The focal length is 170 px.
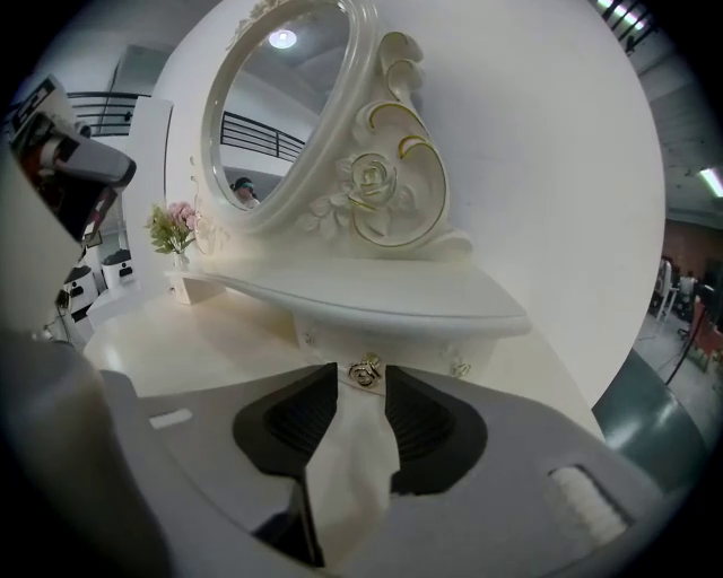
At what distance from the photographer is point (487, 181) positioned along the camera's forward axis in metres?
0.157

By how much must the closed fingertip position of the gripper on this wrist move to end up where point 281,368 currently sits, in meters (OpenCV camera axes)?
(-0.077, 0.036, 0.053)

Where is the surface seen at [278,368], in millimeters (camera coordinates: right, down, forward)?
(-87, 89, 160)

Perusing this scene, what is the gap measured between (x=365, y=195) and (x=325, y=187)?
71 mm

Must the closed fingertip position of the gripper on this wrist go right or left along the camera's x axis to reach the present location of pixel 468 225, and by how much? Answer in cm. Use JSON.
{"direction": "right", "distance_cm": 13.1}

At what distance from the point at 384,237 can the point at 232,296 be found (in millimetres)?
379

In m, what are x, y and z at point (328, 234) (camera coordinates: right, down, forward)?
(-0.047, -0.072, 0.235)

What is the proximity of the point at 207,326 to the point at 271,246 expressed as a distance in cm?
18.6

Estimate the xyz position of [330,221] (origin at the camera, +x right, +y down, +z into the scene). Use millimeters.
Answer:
(-43, -87, 227)

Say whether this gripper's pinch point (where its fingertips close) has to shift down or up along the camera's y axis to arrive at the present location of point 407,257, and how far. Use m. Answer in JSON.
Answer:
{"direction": "up", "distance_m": 0.085}

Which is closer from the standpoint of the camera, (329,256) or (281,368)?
(281,368)

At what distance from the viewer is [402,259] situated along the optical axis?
206 millimetres

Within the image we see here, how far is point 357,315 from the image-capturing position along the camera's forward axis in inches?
3.75

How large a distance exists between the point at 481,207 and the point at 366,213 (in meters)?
0.137

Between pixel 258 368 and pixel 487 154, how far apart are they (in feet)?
1.202

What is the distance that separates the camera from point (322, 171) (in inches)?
7.84

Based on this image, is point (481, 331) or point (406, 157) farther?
point (406, 157)

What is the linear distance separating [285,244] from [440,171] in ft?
0.825

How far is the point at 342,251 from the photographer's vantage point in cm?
23.6

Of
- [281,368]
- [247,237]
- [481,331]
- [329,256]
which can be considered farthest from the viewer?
[247,237]

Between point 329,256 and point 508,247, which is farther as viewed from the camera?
point 329,256

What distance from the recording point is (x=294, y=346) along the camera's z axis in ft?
0.630

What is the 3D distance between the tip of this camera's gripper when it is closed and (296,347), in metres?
0.111

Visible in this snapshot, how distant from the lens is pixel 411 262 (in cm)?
19.8

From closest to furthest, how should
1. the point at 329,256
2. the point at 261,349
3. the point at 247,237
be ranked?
the point at 261,349 → the point at 329,256 → the point at 247,237

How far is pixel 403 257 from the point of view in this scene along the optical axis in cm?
20.4

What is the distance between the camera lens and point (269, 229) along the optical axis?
267mm
